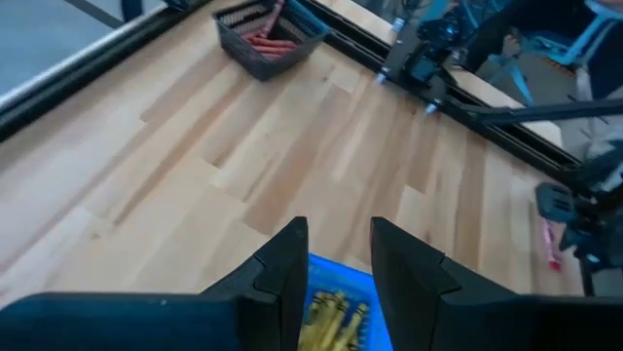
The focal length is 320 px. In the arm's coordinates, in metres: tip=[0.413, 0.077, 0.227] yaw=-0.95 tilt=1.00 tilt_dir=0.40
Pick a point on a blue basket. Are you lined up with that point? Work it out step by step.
Blue basket: at (334, 278)
Going straight down, the gripper lands at: (246, 337)
Gap right in the picture ≈ 0.075 m
Gap up in the picture ≈ 0.052 m
Picture right, in the arm's axes = (cos(yaw), sin(yaw)) = (cos(-0.95), sin(-0.95)) = (0.582, -0.813)
Picture up, in the arm's axes = (-sin(yaw), cos(yaw)) = (0.813, 0.582)
Move = gap right × picture right + gap up × picture up = 0.075 × (0.582, -0.813) + 0.052 × (0.813, 0.582) = (0.086, -0.031) m
New position = tip + move = (0.413, 0.077) + (0.086, -0.031) = (0.499, 0.046) m
Length of the move = √(0.086² + (-0.031)²) = 0.091 m
Lined up (within 0.02 m)? 0.091 ≥ 0.02, so no
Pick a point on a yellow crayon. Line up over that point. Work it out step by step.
Yellow crayon: at (348, 331)
Going straight down, the gripper lands at: (246, 337)
Gap right in the picture ≈ 0.098 m
Gap up in the picture ≈ 0.008 m
Picture right, in the arm's axes = (cos(yaw), sin(yaw)) = (cos(-0.95), sin(-0.95)) = (0.582, -0.813)
Picture up, in the arm's axes = (-sin(yaw), cos(yaw)) = (0.813, 0.582)
Move = gap right × picture right + gap up × picture up = 0.098 × (0.582, -0.813) + 0.008 × (0.813, 0.582) = (0.064, -0.075) m
New position = tip + move = (0.413, 0.077) + (0.064, -0.075) = (0.477, 0.002) m
Length of the move = √(0.064² + (-0.075)²) = 0.099 m
Lined up before moving (within 0.02 m)? 0.099 ≥ 0.02, so no
